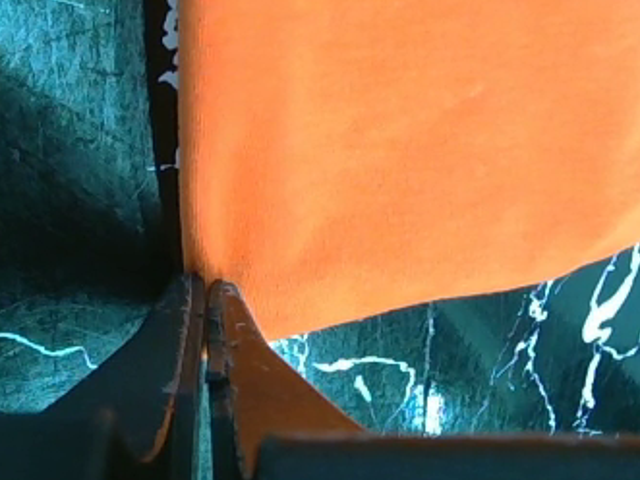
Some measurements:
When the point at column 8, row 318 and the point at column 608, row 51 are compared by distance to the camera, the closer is the point at column 8, row 318.
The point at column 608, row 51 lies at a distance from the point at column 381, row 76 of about 6.4 centimetres.
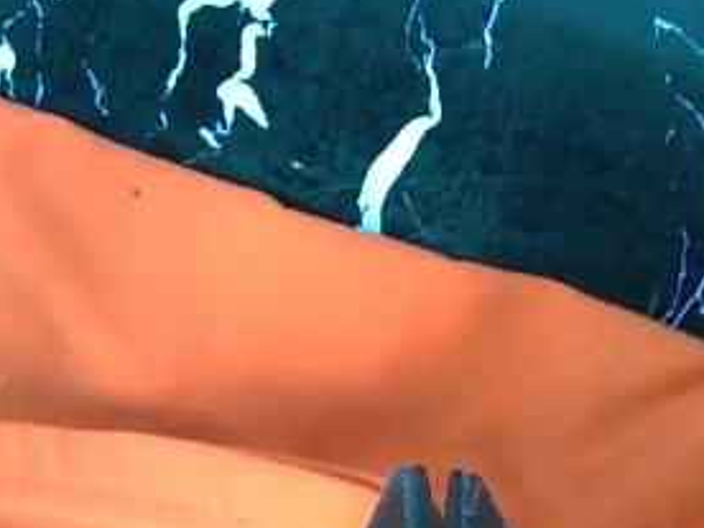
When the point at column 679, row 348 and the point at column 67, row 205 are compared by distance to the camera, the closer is the point at column 679, row 348.
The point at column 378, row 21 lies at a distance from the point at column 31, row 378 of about 10.9 centimetres.
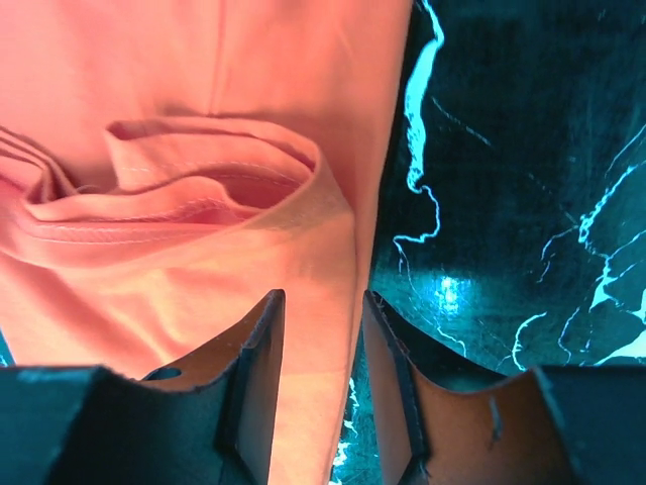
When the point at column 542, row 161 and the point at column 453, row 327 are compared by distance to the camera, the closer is the point at column 542, row 161.
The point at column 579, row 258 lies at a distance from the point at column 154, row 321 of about 18.0 centimetres.
